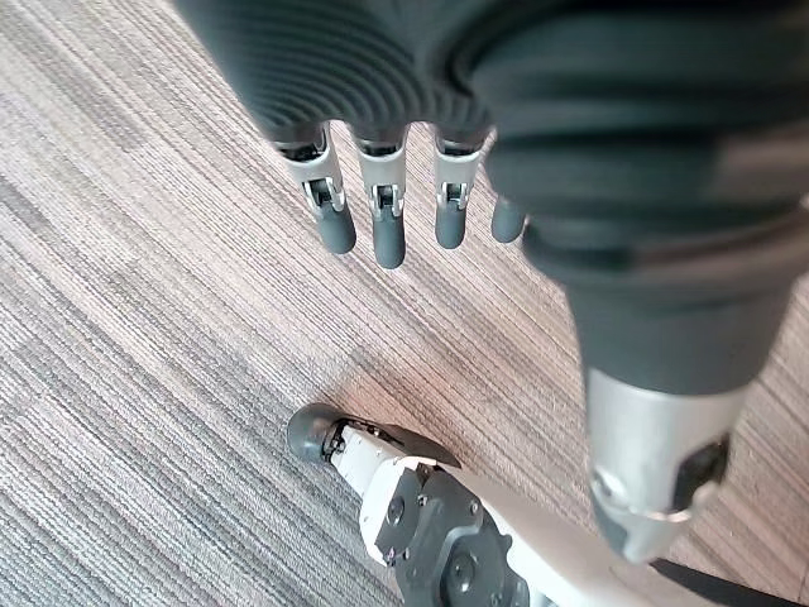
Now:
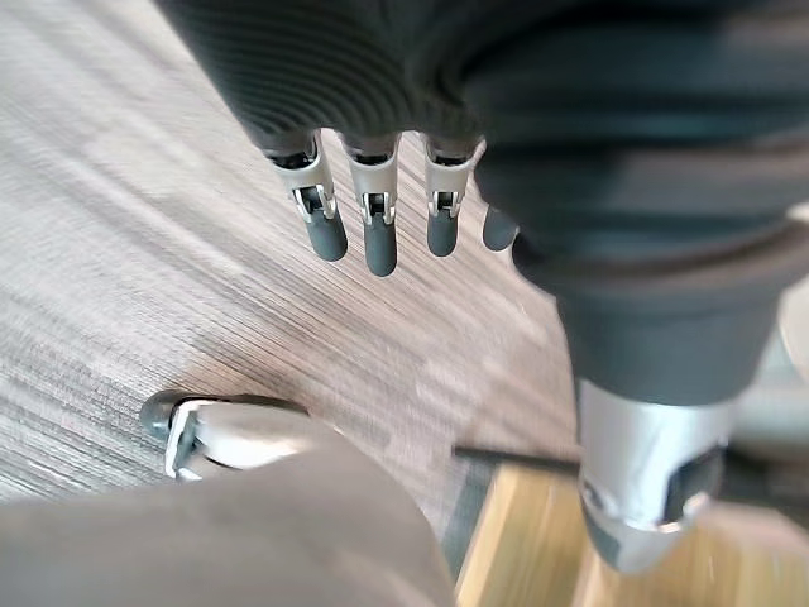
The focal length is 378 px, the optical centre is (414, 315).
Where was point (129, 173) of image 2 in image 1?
hidden
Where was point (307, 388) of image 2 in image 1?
[460, 430]
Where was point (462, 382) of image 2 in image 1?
hidden
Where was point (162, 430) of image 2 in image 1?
[311, 452]
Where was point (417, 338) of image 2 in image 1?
hidden
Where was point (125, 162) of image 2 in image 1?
hidden
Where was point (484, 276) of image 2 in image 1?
hidden
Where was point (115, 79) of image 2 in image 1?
hidden
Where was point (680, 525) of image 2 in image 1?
on the gripper
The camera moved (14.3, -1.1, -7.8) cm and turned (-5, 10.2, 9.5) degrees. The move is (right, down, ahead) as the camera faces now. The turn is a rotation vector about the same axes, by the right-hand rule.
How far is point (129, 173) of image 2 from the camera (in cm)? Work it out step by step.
Same point in image 1: hidden, so can't triangulate
Depth by eye ≈ 48.3 cm
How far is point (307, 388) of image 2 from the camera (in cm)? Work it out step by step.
Same point in image 1: (460, 430)
Lens distortion: small
With the camera's turn undone = (460, 430) rotated by (5, -10.2, -9.5) degrees = (408, 391)
Shift in x = 408 − 307 = 101 px
Pixels from centre = 408 − 414 = -6 px
Depth = (focal length × move right − pixels from centre × move ahead) / shift = (378 × 14.3 − (-6) × (-7.8)) / 101 = (5405.4 − 46.8) / 101 = 5358.6 / 101 = 53.1 cm
